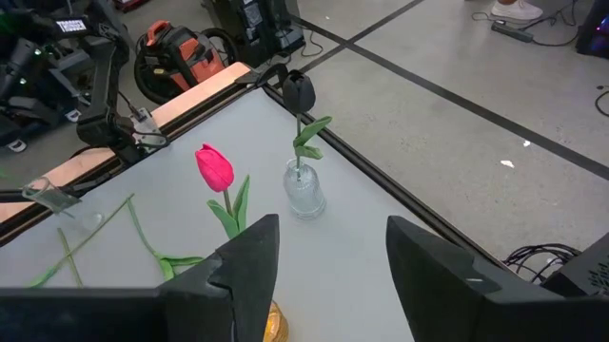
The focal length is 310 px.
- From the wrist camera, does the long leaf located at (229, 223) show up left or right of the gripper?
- For the long leaf located at (229, 223), it's left.
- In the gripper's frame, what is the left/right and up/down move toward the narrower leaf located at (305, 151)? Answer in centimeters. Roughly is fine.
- Go 1 centimeter to the left and 6 centimeters down.
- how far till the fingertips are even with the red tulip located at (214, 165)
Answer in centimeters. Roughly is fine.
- About 17 centimeters.
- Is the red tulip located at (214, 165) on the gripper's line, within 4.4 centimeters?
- No
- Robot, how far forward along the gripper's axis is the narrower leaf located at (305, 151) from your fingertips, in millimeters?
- Looks like 290 millimeters.
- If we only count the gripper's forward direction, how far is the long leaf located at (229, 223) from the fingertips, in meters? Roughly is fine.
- It's 0.17 meters.
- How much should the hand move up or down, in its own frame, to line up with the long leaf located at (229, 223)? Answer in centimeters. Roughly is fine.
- In the end effector's frame, the vertical correction needed to align with the long leaf located at (229, 223) is 10 centimeters down.
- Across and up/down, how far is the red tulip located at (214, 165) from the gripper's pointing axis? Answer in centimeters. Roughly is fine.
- The in-plane displacement from the gripper axis to the red tulip located at (214, 165) amounts to 9 centimeters left and 4 centimeters down.
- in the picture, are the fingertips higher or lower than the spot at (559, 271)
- The fingertips are higher in the picture.
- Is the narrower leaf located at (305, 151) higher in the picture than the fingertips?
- Yes.
